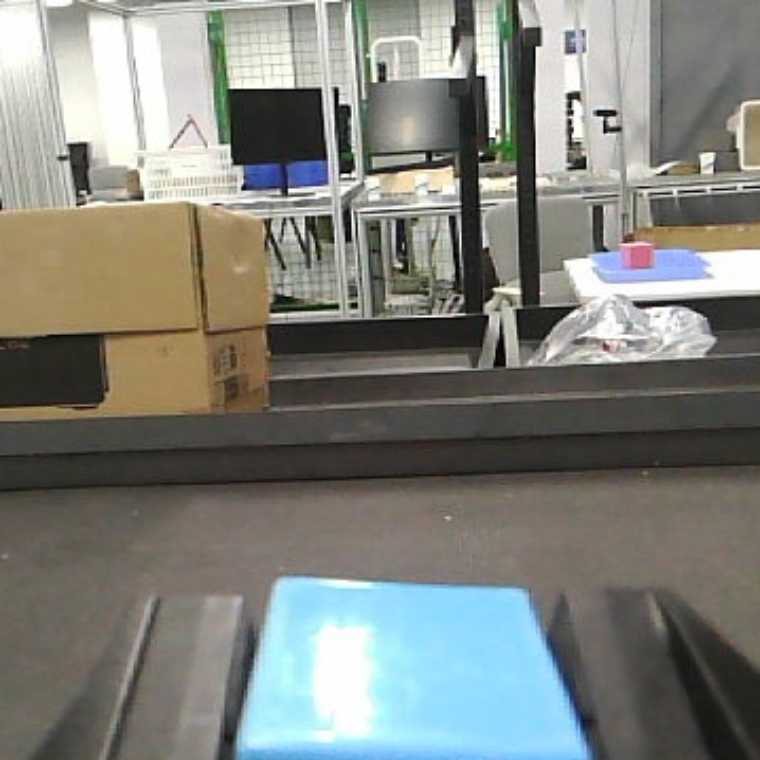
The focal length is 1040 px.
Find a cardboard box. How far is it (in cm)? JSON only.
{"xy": [132, 308], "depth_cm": 105.9}
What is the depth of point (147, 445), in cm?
106.0
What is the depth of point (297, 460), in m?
1.05
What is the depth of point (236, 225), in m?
1.14
